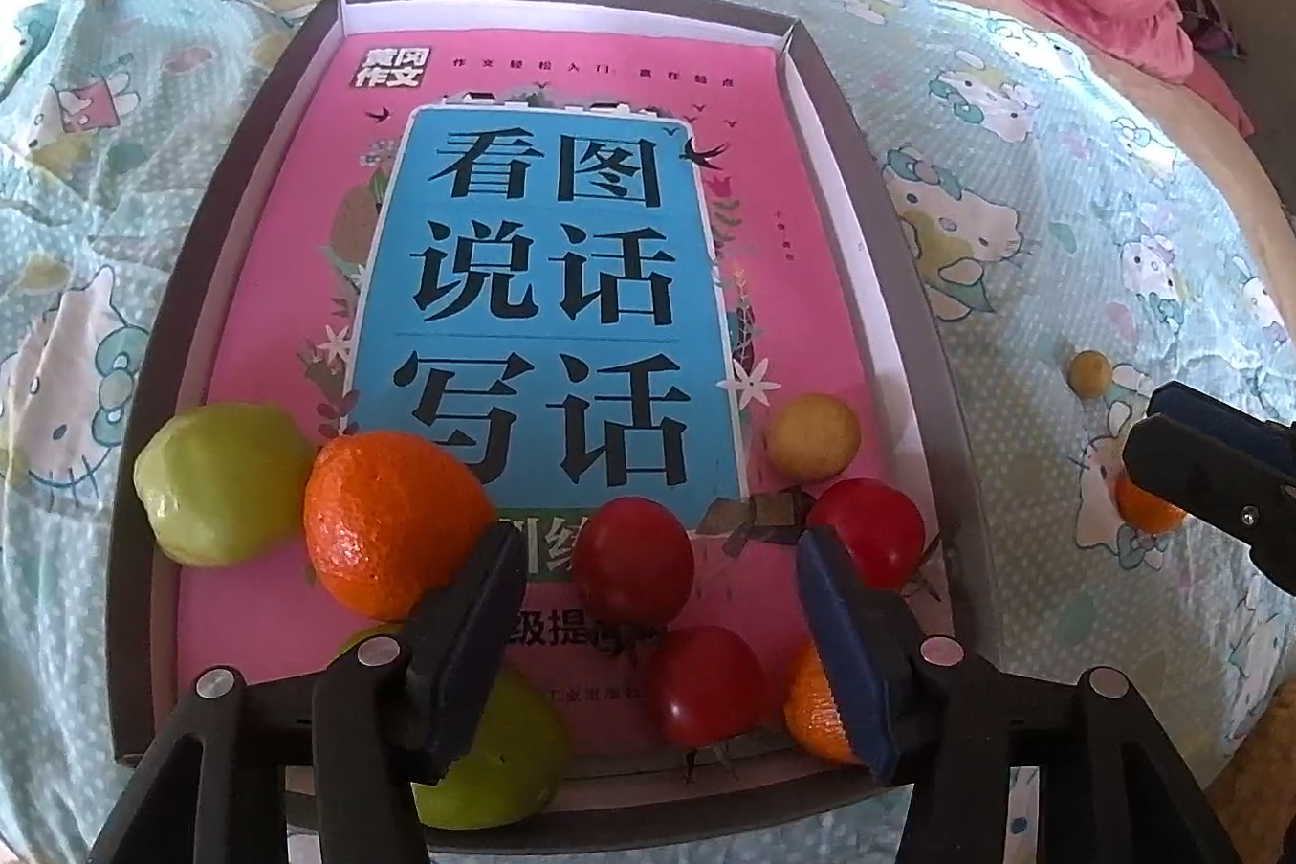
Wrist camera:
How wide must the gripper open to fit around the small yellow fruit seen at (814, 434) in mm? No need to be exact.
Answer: approx. 28 millimetres
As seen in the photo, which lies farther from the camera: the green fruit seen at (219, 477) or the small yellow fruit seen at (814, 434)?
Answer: the small yellow fruit
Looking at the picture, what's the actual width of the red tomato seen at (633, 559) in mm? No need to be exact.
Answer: approx. 28 millimetres
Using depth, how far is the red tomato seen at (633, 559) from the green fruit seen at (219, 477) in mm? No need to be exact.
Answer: approx. 94 millimetres
